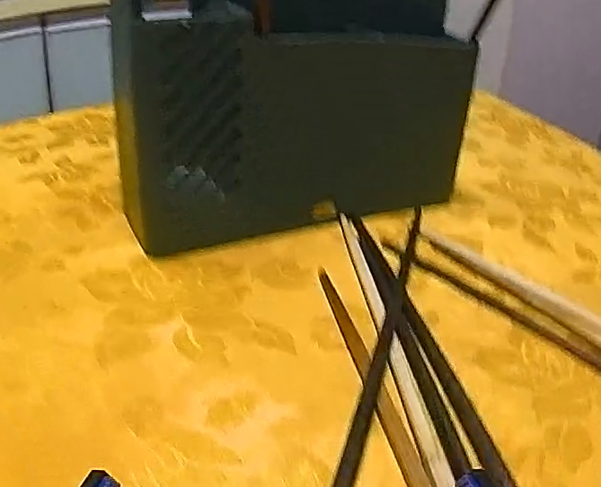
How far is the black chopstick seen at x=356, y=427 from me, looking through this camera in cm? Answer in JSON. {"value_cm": 19.1}
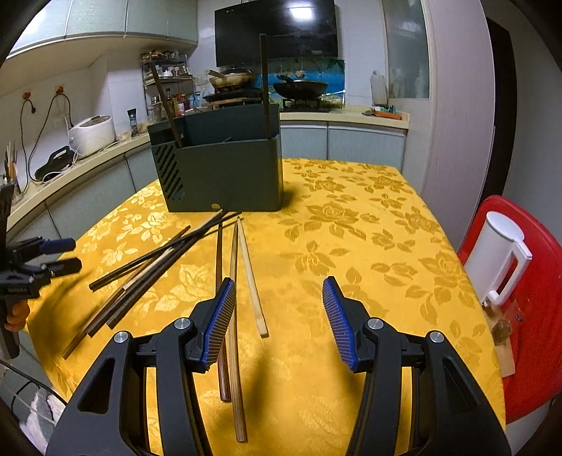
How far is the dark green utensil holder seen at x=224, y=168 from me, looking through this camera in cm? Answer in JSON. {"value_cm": 30.5}
